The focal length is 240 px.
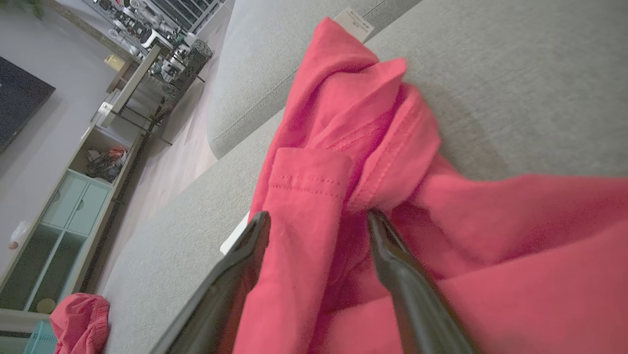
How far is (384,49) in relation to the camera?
203 mm

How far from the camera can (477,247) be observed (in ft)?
0.333

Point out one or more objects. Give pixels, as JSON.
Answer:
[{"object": "small white label", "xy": [354, 22]}]

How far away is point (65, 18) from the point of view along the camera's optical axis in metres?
2.342

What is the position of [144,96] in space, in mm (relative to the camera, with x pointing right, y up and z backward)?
(-2053, 1221, -2876)

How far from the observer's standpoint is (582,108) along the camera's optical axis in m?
0.098

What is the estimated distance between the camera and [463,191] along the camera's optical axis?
10.1 centimetres

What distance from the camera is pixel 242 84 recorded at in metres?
0.473

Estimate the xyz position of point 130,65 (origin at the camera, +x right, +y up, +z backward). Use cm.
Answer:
(-194.6, 139.2, -248.0)

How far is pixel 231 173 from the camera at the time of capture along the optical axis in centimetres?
27.9

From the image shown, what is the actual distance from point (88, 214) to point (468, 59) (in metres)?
2.428

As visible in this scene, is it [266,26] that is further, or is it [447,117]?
[266,26]

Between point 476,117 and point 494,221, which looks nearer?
point 494,221

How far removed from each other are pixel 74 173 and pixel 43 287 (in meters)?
0.822

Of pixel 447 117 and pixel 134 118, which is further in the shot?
pixel 134 118

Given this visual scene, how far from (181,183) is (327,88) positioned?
5.188 feet

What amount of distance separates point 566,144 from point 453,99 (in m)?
0.059

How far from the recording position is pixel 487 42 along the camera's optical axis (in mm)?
141
